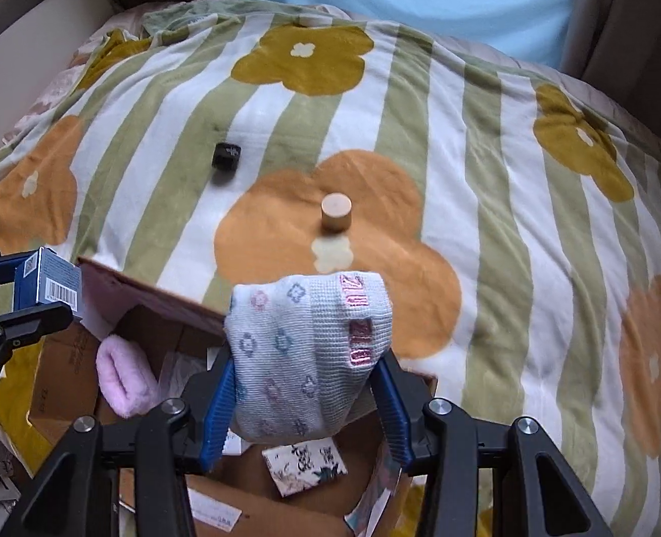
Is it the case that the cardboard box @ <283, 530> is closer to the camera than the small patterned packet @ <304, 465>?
yes
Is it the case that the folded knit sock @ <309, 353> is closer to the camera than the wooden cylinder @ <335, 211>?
yes
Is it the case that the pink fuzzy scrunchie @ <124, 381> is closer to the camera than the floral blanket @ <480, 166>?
yes
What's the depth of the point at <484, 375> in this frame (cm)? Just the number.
25.8
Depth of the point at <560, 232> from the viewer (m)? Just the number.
0.324
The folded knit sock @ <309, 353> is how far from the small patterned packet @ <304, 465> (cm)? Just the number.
18.2
